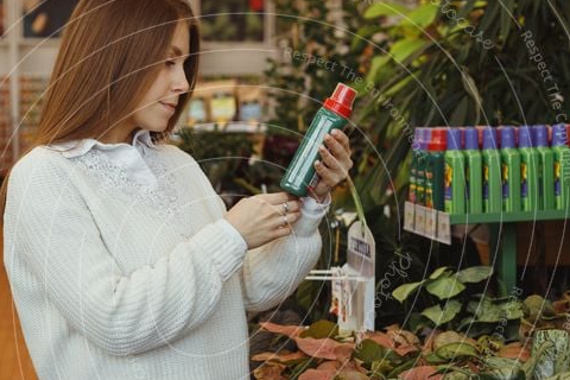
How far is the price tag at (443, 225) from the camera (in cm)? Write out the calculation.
Opposite edges: (444, 211), (443, 243)
Physical size ≈ 7.1 cm
Size in the image = √((444 - 443)² + (243 - 211)²) = 32 px
Focal length ≈ 1190 px
Depth = focal length × physical size / size in the image = 1190 × 7.1 / 32 = 264.0 cm
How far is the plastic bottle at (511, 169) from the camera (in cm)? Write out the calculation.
Opposite edges: (507, 126), (514, 213)
Physical size ≈ 20.2 cm
Size in the image = √((514 - 507)² + (213 - 126)²) = 87 px
Depth = focal length × physical size / size in the image = 1190 × 20.2 / 87 = 276.3 cm
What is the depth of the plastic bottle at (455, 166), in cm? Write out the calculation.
Opposite edges: (454, 128), (455, 216)
Physical size ≈ 20.0 cm
Size in the image = √((455 - 454)² + (216 - 128)²) = 88 px
Depth = focal length × physical size / size in the image = 1190 × 20.0 / 88 = 270.5 cm
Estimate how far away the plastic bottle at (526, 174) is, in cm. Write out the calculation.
Opposite edges: (525, 126), (531, 212)
Physical size ≈ 20.1 cm
Size in the image = √((531 - 525)² + (212 - 126)²) = 86 px
Depth = focal length × physical size / size in the image = 1190 × 20.1 / 86 = 278.1 cm
